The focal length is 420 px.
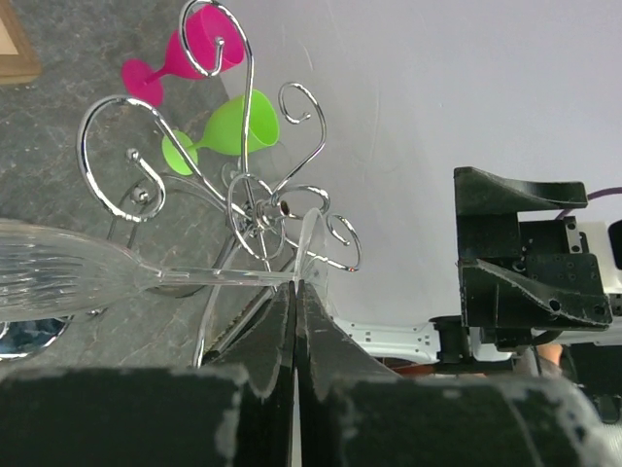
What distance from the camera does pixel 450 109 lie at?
29.35 inches

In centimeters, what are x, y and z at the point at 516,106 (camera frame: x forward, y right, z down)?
(70.7, 34.3, -21.2)

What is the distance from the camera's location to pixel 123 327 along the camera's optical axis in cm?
52.2

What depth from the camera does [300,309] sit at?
0.11 m

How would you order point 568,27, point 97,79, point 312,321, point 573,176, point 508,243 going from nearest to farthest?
point 312,321 < point 508,243 < point 97,79 < point 568,27 < point 573,176

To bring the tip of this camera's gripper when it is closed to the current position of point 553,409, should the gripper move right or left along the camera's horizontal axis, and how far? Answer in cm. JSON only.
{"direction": "right", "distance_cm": 2.3}

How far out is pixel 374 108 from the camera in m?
0.79

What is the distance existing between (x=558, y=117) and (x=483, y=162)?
0.437ft

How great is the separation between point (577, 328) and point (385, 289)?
0.64 meters

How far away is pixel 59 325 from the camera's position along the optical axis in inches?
17.19

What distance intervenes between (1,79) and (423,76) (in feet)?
2.02

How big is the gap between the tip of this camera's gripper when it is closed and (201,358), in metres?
0.53

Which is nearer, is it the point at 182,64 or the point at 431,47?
the point at 182,64

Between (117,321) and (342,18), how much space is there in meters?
0.62

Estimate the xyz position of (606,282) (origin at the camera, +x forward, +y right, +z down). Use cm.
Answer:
(33.3, 23.3, 3.9)

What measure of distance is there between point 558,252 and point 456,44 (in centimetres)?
48.2

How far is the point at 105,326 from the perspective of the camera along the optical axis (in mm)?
499

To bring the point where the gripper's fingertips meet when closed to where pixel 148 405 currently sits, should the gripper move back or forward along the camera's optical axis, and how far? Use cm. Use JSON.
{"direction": "back", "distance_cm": 11.8}

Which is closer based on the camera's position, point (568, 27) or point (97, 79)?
point (97, 79)

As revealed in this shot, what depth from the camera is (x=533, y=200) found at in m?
0.33

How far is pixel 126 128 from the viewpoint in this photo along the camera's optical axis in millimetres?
590

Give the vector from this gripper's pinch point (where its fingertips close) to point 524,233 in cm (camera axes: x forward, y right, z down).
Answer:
(21.2, 18.7, -1.8)

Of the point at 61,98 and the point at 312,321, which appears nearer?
the point at 312,321

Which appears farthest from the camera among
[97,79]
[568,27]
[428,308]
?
[428,308]

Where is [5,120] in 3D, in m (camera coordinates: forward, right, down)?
(0.448, -0.333, -0.123)

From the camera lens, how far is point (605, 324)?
296mm
